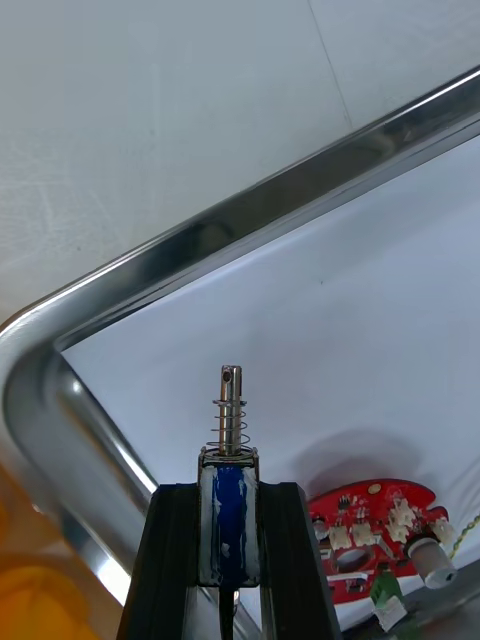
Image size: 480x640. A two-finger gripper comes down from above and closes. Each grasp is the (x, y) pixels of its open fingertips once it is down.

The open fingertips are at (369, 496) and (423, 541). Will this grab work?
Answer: No

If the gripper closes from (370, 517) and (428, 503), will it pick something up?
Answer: Yes

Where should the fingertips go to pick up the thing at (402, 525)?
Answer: [[361, 530], [433, 506]]

